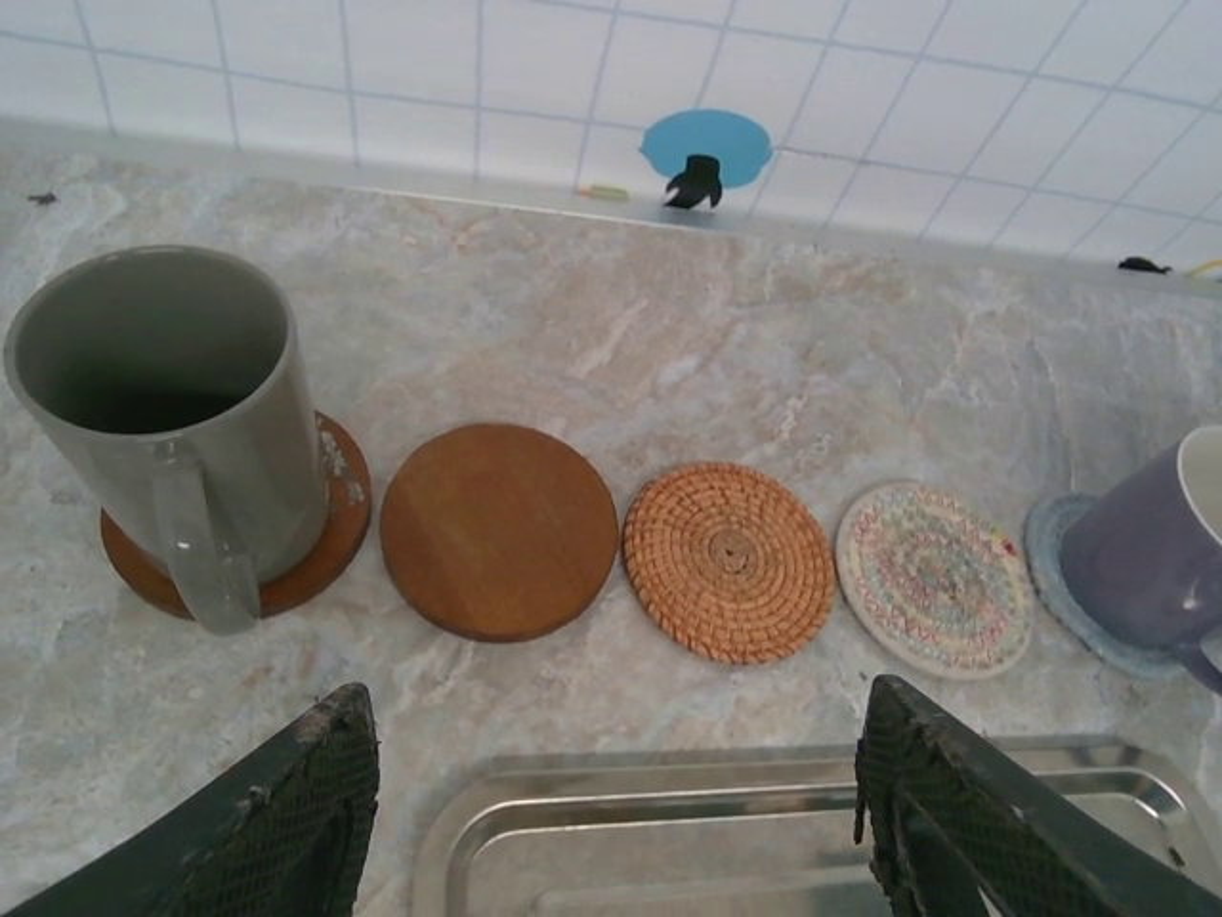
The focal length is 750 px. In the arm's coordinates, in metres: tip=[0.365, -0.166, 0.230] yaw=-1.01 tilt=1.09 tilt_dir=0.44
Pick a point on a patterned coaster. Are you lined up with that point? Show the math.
Patterned coaster: at (936, 579)
Spot straight below the gripper: (489, 880)
Offset right in the picture ~ 0.214 m
Offset up in the picture ~ 0.136 m
Picture right, in the arm's axes = (cos(yaw), sin(yaw)) = (cos(-1.01), sin(-1.01)) = (0.532, -0.847)
Picture up, in the arm's axes = (-sin(yaw), cos(yaw)) = (0.847, 0.532)
Move = offset right * picture right + offset up * picture up = 0.214 * (0.532, -0.847) + 0.136 * (0.847, 0.532) = (0.229, -0.109) m
Goal = tip + move = (0.365, -0.166) + (0.229, -0.109) = (0.594, -0.275) m
Distance to move = sqrt(0.229**2 + (-0.109)**2) = 0.254 m
Lined up (within 0.02 m)? 0.254 >= 0.02, so no
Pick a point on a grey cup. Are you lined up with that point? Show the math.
Grey cup: at (182, 409)
Spot straight below the gripper: (489, 880)
Offset right in the picture ~ -0.139 m
Offset up in the picture ~ 0.158 m
Picture right, in the arm's axes = (cos(yaw), sin(yaw)) = (cos(-1.01), sin(-1.01)) = (0.532, -0.847)
Picture up, in the arm's axes = (-sin(yaw), cos(yaw)) = (0.847, 0.532)
Move = offset right * picture right + offset up * picture up = -0.139 * (0.532, -0.847) + 0.158 * (0.847, 0.532) = (0.060, 0.202) m
Goal = tip + move = (0.365, -0.166) + (0.060, 0.202) = (0.425, 0.036) m
Distance to move = sqrt(0.060**2 + 0.202**2) = 0.211 m
Lined up (within 0.02 m)? 0.211 >= 0.02, so no
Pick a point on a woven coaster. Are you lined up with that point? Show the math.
Woven coaster: at (730, 558)
Spot straight below the gripper: (489, 880)
Offset right in the picture ~ 0.105 m
Offset up in the picture ~ 0.139 m
Picture right, in the arm's axes = (cos(yaw), sin(yaw)) = (cos(-1.01), sin(-1.01)) = (0.532, -0.847)
Picture up, in the arm's axes = (-sin(yaw), cos(yaw)) = (0.847, 0.532)
Move = offset right * picture right + offset up * picture up = 0.105 * (0.532, -0.847) + 0.139 * (0.847, 0.532) = (0.174, -0.015) m
Goal = tip + move = (0.365, -0.166) + (0.174, -0.015) = (0.539, -0.181) m
Distance to move = sqrt(0.174**2 + (-0.015)**2) = 0.175 m
Lined up (within 0.02 m)? 0.175 >= 0.02, so no
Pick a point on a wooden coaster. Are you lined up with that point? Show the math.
Wooden coaster: at (501, 530)
Spot straight below the gripper: (489, 880)
Offset right in the picture ~ -0.007 m
Offset up in the picture ~ 0.140 m
Picture right, in the arm's axes = (cos(yaw), sin(yaw)) = (cos(-1.01), sin(-1.01)) = (0.532, -0.847)
Picture up, in the arm's axes = (-sin(yaw), cos(yaw)) = (0.847, 0.532)
Move = offset right * picture right + offset up * picture up = -0.007 * (0.532, -0.847) + 0.140 * (0.847, 0.532) = (0.115, 0.080) m
Goal = tip + move = (0.365, -0.166) + (0.115, 0.080) = (0.480, -0.086) m
Distance to move = sqrt(0.115**2 + 0.080**2) = 0.140 m
Lined up (within 0.02 m)? 0.140 >= 0.02, so no
